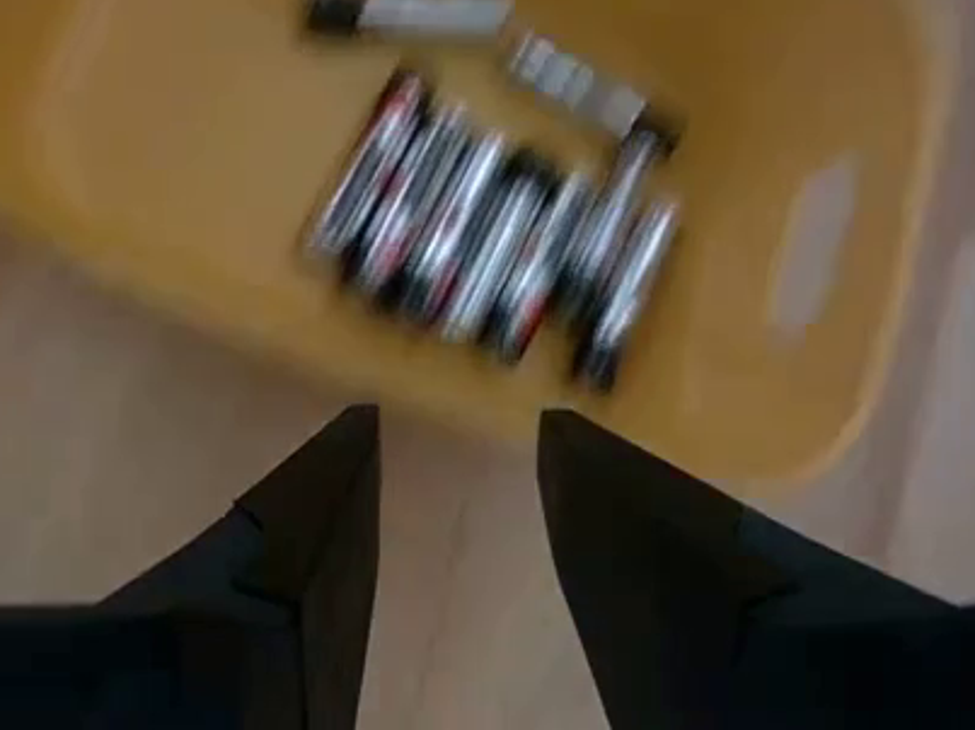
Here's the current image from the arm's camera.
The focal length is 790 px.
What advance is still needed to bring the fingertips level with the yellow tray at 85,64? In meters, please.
About 0.063 meters, forward only.

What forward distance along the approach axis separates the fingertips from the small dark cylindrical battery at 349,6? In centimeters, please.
Looks like 8.2 centimeters.

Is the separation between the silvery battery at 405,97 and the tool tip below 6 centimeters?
nope

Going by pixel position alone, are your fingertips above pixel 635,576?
Yep.

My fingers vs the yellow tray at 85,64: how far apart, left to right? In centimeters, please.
6.9 centimeters left to line up with the yellow tray at 85,64.

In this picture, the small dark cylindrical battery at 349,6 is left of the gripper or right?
Left, no doubt.

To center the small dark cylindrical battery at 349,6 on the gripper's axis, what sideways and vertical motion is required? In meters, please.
To line the gripper up with the small dark cylindrical battery at 349,6 in its own frame, it should move 0.018 meters left and 0.058 meters up.

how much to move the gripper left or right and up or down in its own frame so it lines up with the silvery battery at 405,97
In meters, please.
To center the silvery battery at 405,97 on the tool axis, the gripper moves 0.006 meters left and 0.040 meters up.

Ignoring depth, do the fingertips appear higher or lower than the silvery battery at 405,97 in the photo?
The fingertips are lower in the photo.

